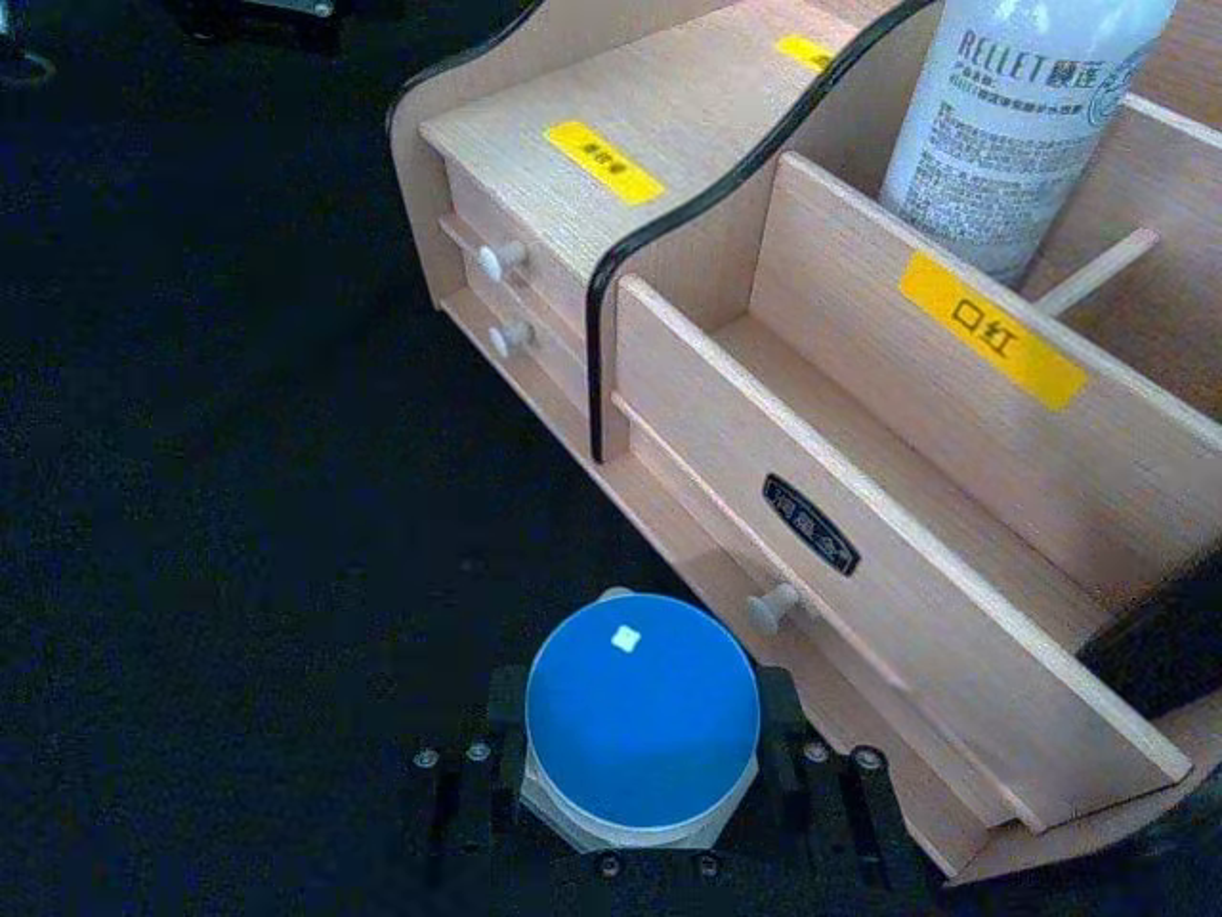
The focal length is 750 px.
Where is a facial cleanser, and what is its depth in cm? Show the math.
Location: (1020, 115)
Edges: (928, 52), (1096, 146)
Span in the image = sqrt((1096 - 928)^2 + (146 - 52)^2) = 193 px
True span: about 4.4 cm
Distance = focal length * true span / span in the image = 750 * 4.4 / 193 = 17.1 cm
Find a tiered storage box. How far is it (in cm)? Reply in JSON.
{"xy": [860, 490], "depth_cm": 16.2}
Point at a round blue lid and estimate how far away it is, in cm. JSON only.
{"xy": [638, 702], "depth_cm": 17.1}
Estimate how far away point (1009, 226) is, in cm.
18.5
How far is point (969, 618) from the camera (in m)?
0.151
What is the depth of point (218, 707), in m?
0.224
